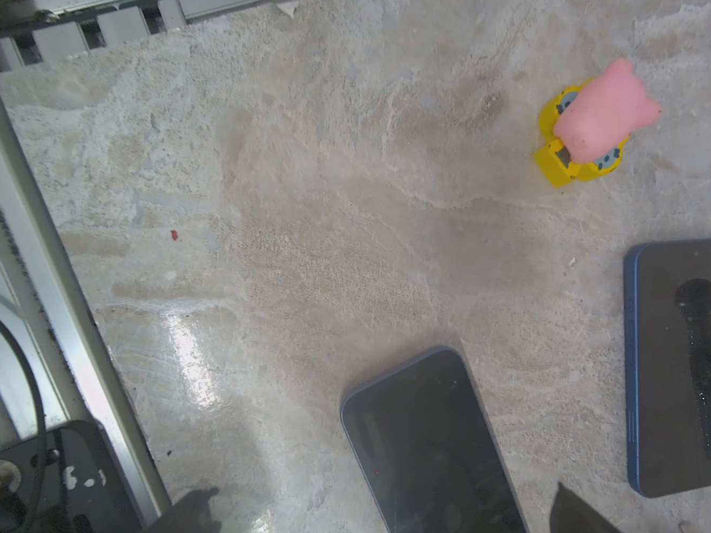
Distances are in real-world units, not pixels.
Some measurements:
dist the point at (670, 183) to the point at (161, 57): 11.3 inches
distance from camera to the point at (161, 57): 7.2 inches
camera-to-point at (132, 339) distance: 6.9 inches
